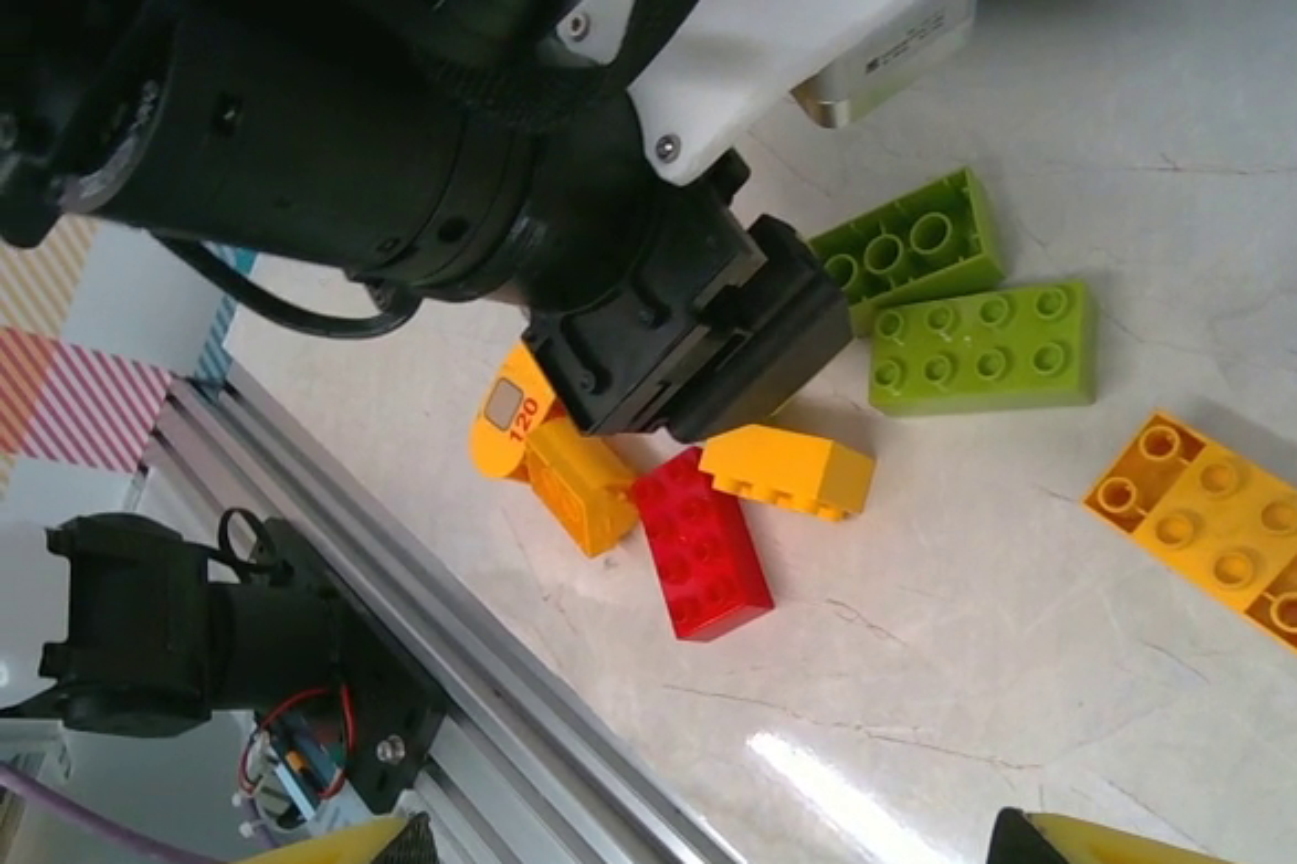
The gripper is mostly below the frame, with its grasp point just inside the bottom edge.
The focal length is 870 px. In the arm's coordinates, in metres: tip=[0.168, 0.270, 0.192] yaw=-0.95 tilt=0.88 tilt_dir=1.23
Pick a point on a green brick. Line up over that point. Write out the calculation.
Green brick: at (1013, 348)
Spot straight below the gripper: (1086, 777)
Error right in the image ≈ -0.003 m
Error up in the image ≈ 0.121 m
Image right, in the arm's axes = (cos(yaw), sin(yaw)) = (cos(-0.95), sin(-0.95)) = (0.582, -0.813)
Image up, in the arm's axes = (-sin(yaw), cos(yaw)) = (0.813, 0.582)
Move = error right × image right + error up × image up = -0.003 × (0.582, -0.813) + 0.121 × (0.813, 0.582) = (0.097, 0.073) m
Goal = tip + move = (0.168, 0.270) + (0.097, 0.073) = (0.265, 0.343) m
Length of the move = √(0.097² + 0.073²) = 0.121 m
Lined up to begin with (within 0.02 m)? 0.121 ≥ 0.02, so no
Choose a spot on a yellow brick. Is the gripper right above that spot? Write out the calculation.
Yellow brick: at (582, 480)
Spot straight below the gripper: (1086, 777)
Error right in the image ≈ -0.160 m
Error up in the image ≈ 0.107 m
Image right, in the arm's axes = (cos(yaw), sin(yaw)) = (cos(-0.95), sin(-0.95)) = (0.582, -0.813)
Image up, in the arm's axes = (-sin(yaw), cos(yaw)) = (0.813, 0.582)
Move = error right × image right + error up × image up = -0.160 × (0.582, -0.813) + 0.107 × (0.813, 0.582) = (-0.006, 0.192) m
Goal = tip + move = (0.168, 0.270) + (-0.006, 0.192) = (0.162, 0.462) m
Length of the move = √((-0.006)² + 0.192²) = 0.192 m
Lined up (within 0.02 m)? 0.192 ≥ 0.02, so no
